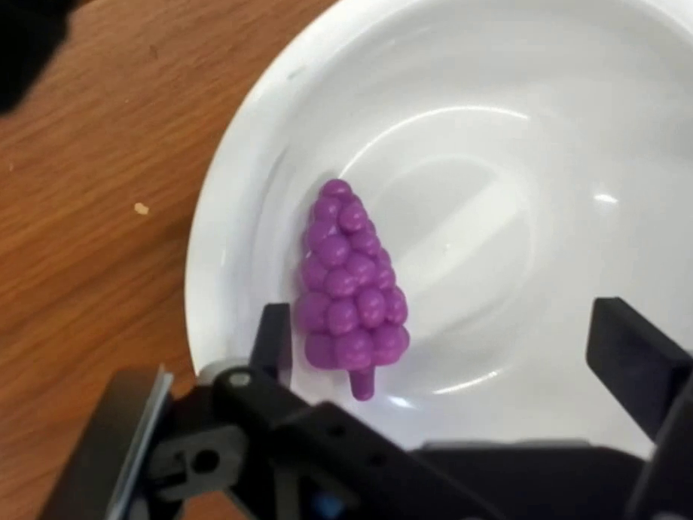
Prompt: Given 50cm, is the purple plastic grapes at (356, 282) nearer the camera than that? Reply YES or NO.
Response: YES

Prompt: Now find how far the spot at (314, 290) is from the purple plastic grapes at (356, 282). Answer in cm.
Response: 1.8cm

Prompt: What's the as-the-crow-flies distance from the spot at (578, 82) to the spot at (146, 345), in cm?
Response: 20.4cm

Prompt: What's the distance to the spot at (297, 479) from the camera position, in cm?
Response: 9.4cm

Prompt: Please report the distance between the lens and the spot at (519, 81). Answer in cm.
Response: 21.6cm

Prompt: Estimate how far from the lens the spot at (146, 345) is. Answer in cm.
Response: 23.6cm

